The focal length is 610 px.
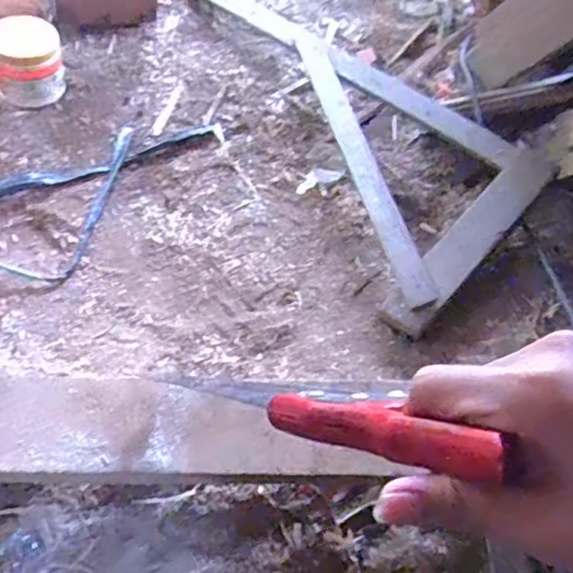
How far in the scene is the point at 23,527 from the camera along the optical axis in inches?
23.27

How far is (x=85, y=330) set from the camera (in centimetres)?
73.8

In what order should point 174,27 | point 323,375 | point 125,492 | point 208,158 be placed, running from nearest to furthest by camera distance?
point 125,492, point 323,375, point 208,158, point 174,27

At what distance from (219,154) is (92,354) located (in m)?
0.377

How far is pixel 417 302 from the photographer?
2.511 feet

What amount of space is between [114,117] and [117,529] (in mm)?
606

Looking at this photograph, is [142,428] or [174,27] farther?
[174,27]

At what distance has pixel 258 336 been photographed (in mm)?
765

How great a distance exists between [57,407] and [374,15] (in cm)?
92.0

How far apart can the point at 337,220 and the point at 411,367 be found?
25.0 cm

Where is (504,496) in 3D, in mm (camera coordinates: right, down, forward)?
(76, 73, 216)

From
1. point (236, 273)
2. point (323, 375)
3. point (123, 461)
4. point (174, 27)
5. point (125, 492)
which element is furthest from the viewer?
point (174, 27)

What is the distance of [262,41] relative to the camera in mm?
1059

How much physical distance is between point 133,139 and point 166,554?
0.590 meters

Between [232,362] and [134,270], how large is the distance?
188mm

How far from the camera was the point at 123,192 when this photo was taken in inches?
34.09

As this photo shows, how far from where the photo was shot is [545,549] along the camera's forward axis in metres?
0.216

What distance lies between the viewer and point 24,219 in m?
0.811

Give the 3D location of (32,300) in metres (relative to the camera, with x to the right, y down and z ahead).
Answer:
(-0.314, 0.017, 0.747)

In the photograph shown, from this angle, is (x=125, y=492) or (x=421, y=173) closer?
(x=125, y=492)

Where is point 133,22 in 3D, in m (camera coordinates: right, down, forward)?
(-0.265, -0.458, 1.032)

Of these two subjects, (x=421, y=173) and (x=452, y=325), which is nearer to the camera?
(x=452, y=325)

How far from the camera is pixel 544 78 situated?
1016 mm
